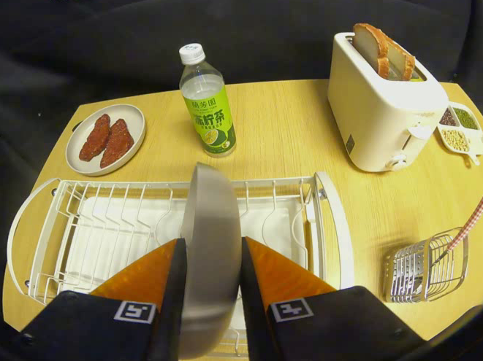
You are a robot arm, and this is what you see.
**Question:** Tell me which of the wooden table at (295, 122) and the cream toaster is more distant from the lens.
**Answer:** The wooden table

**Question:** Along the viewing direction, how far away is the green-labelled bottle? [cm] Round it. Spell it out.
**Answer:** Thirty-one centimetres

**Question:** What would you say the width of the green-labelled bottle is? [cm] Round it. Spell it out.
**Answer:** Six centimetres

